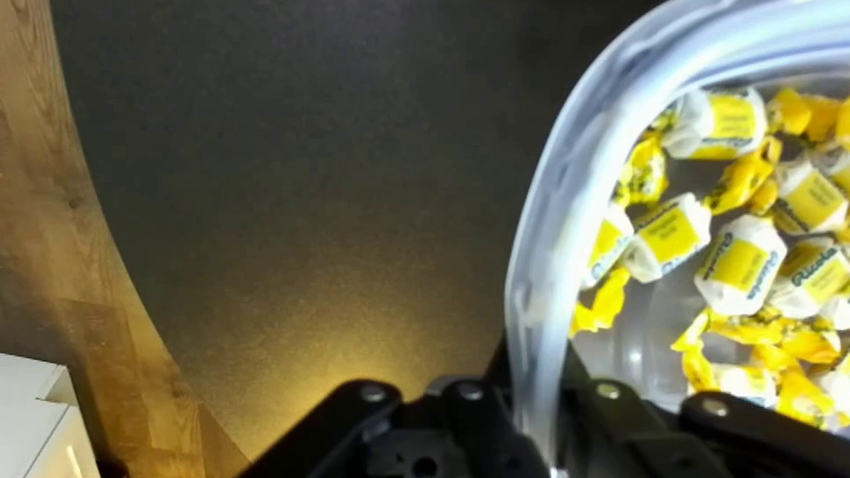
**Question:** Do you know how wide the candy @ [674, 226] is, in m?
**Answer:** 0.017 metres

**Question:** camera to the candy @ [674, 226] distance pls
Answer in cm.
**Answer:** 18.7 centimetres

